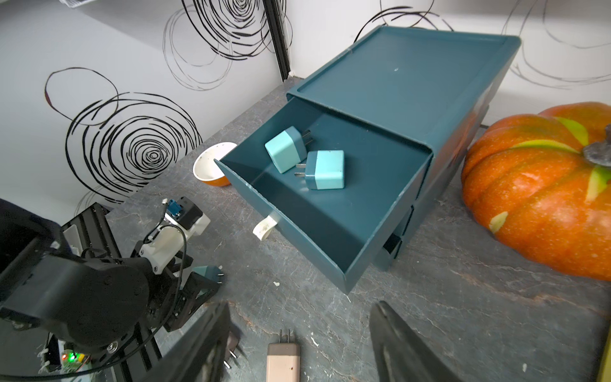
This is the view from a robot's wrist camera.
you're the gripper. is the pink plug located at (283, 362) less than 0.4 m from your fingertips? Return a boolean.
true
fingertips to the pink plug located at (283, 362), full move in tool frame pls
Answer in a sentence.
Shift 0.022 m to the left, 0.218 m down and 0.089 m forward.
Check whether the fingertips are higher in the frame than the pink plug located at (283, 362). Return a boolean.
True.
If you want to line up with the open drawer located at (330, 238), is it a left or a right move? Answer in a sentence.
The lateral correction needed for the open drawer located at (330, 238) is to the right.
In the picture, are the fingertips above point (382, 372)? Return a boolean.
True.
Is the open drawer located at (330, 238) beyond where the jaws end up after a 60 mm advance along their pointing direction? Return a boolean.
true
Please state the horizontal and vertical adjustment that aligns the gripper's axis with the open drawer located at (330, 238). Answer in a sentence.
The gripper should go 0.031 m to the right and 0.055 m down.
